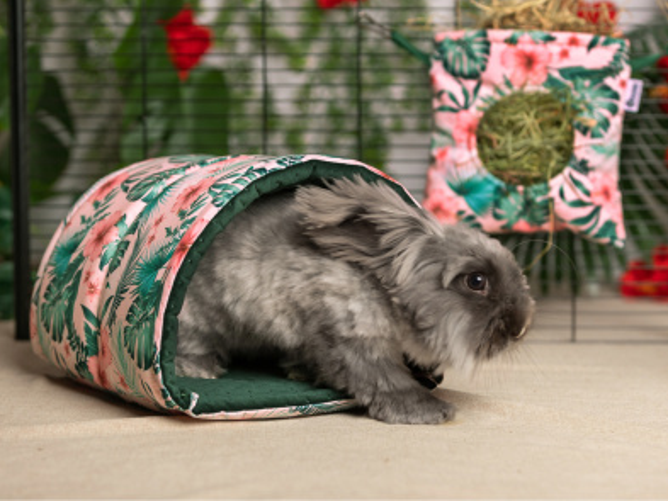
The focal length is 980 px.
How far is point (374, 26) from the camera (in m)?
3.250
